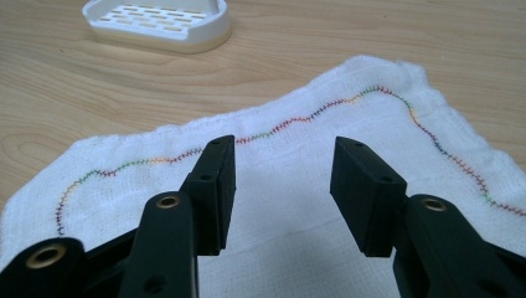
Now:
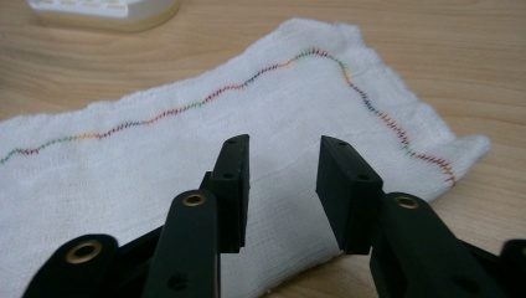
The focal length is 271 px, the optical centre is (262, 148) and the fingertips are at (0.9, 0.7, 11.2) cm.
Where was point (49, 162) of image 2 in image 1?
[126, 185]
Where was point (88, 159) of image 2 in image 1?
[162, 184]
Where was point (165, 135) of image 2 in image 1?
[238, 165]
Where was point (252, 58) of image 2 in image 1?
[317, 91]
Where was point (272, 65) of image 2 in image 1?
[337, 99]
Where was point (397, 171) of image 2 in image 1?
[481, 221]
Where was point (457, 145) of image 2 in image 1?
out of view
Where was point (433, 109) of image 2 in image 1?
[511, 158]
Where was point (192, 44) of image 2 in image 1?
[249, 70]
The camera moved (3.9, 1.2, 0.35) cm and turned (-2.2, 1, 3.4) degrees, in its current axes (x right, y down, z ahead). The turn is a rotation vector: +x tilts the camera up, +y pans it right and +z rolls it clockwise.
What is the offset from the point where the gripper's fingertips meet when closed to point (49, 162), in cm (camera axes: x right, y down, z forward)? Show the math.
In image 1: (126, 185)
Lens distortion: small
With the camera's turn undone = (126, 185) rotated by (2.2, -1, -3.4) degrees = (123, 183)
Shift in x = 123 - 49 = 74 px
Pixels from centre = 123 - 262 = -139 px
Depth = (focal length * move right - pixels from centre * move ahead) / shift = (271 * 3.9 - (-139) * 0.35) / 74 = (1056.9 - (-48.65)) / 74 = 1105.55 / 74 = 14.9 cm
Right of the camera ~ -11.9 cm
Down from the camera ~ 0.7 cm
From the fingertips = (right, down, depth) - fingertips = (-11.9, 0.7, 14.9) - (0.9, 0.7, 11.2) = (-12.8, 0.0, 3.7) cm
Would the fingertips close on that exact spot? no
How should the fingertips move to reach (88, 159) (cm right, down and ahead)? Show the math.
In image 1: (162, 184)
Lens distortion: small
With the camera's turn undone = (162, 184) rotated by (2.2, -1, -3.4) degrees = (159, 180)
Shift in x = 159 - 88 = 71 px
Pixels from centre = 159 - 262 = -103 px
Depth = (focal length * move right - pixels from centre * move ahead) / shift = (271 * 3.9 - (-103) * 0.35) / 71 = (1056.9 - (-36.05)) / 71 = 1092.95 / 71 = 15.4 cm
Right of the camera = (x - centre x) * depth / focal length = (88 - 262) * 15.4 / 271 = -9.9 cm
Down from the camera = (y - centre y) * depth / focal length = (159 - 148) * 15.4 / 271 = 0.6 cm
From the fingertips = (right, down, depth) - fingertips = (-9.9, 0.6, 15.4) - (0.9, 0.7, 11.2) = (-10.8, -0.1, 4.2) cm
Would the fingertips close on that exact spot? no
